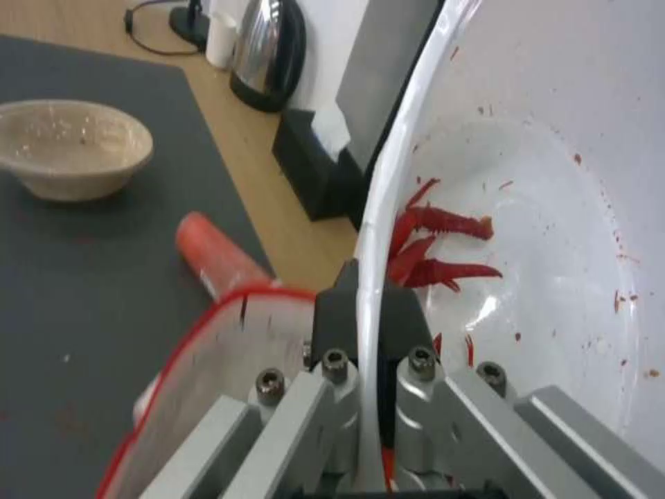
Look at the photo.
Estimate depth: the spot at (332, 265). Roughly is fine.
71 centimeters.

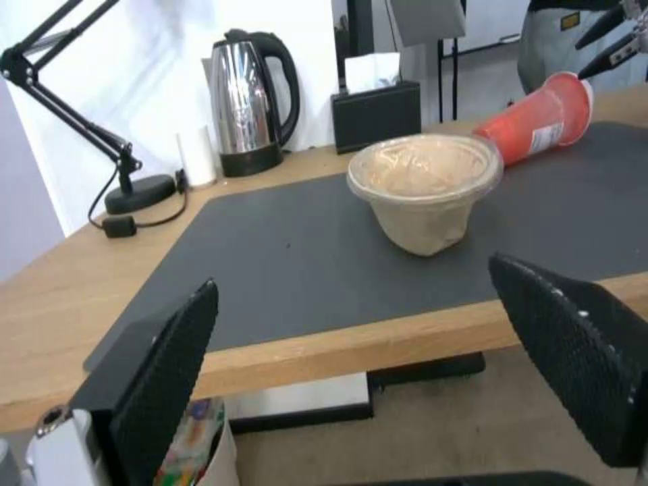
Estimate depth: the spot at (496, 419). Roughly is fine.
121 centimeters.

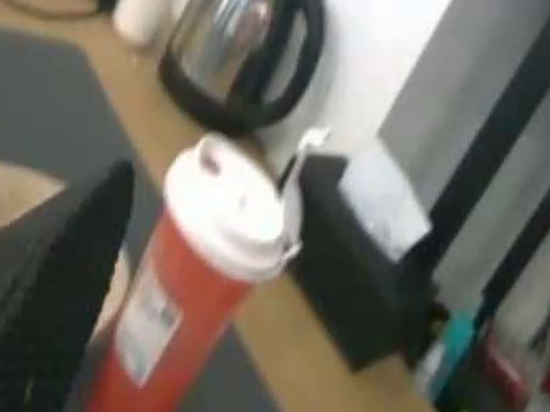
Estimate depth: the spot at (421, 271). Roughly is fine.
78 centimeters.

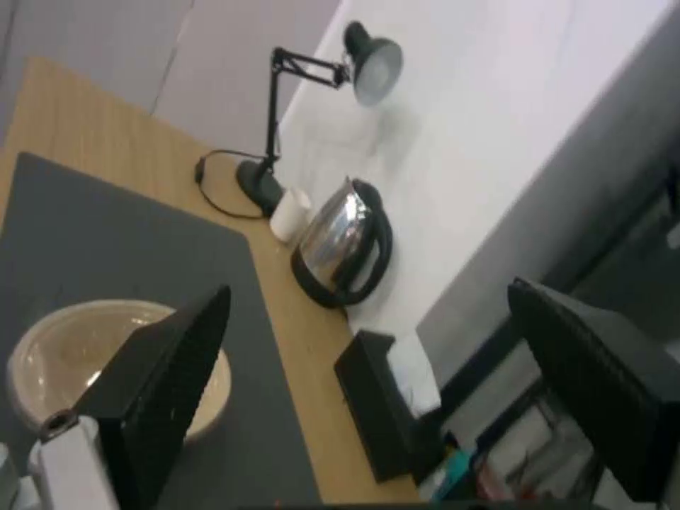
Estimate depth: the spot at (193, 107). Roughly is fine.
124 centimeters.

